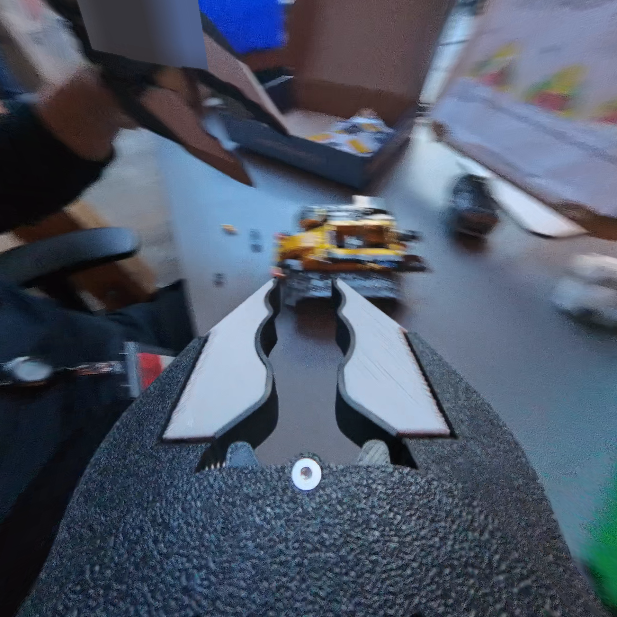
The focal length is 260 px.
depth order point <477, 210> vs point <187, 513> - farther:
point <477, 210>
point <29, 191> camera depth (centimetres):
30.6
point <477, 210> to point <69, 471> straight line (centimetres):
52.2
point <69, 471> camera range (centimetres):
23.0
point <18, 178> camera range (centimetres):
29.3
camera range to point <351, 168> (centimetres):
41.7
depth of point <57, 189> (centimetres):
31.7
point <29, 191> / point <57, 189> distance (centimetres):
2.6
